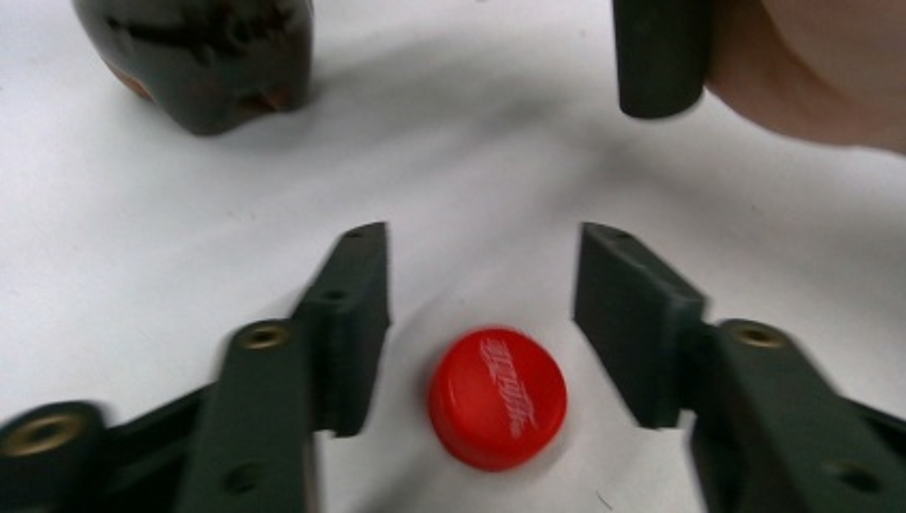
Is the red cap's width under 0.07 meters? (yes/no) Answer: Yes.
